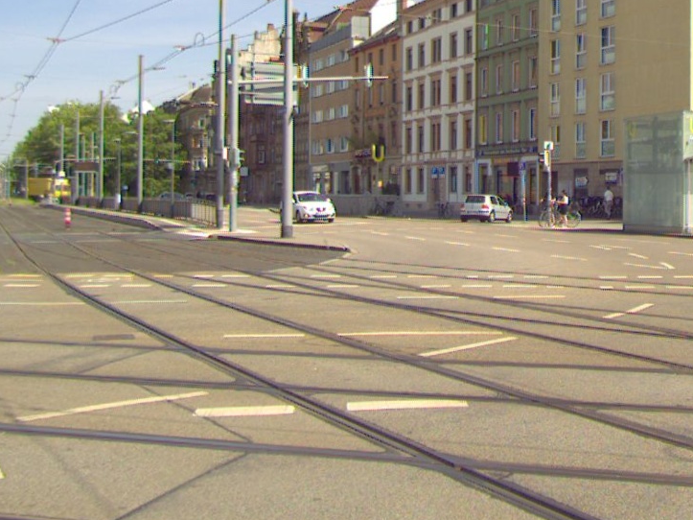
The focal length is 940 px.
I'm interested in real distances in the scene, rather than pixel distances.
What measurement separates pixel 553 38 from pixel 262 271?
45596 millimetres

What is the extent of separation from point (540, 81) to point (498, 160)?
324 inches

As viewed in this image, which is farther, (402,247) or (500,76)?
(500,76)

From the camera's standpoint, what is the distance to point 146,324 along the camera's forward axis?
461 inches

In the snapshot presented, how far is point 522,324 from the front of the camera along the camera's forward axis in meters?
10.9

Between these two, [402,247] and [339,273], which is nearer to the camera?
[339,273]

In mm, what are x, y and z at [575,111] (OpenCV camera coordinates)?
(14278, -8861, 57282)

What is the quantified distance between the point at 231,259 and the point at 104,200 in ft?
181

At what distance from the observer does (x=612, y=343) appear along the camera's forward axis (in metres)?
9.25

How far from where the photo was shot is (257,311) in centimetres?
1270

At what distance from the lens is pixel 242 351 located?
9.58m

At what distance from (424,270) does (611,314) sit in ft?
23.4

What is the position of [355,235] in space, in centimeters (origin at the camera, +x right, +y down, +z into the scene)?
(34, -74, 3024)

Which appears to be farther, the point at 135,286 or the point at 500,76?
the point at 500,76

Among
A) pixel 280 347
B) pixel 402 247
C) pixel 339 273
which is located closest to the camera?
pixel 280 347

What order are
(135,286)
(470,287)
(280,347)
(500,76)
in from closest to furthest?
(280,347), (470,287), (135,286), (500,76)

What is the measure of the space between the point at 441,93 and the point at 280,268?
58.3 meters

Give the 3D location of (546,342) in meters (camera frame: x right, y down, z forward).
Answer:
(2.06, 0.82, 9.59)

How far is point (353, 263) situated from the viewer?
20.4m

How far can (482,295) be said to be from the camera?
13.6m

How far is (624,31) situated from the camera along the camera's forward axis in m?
52.2

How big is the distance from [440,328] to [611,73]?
153 ft

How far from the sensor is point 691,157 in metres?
31.9
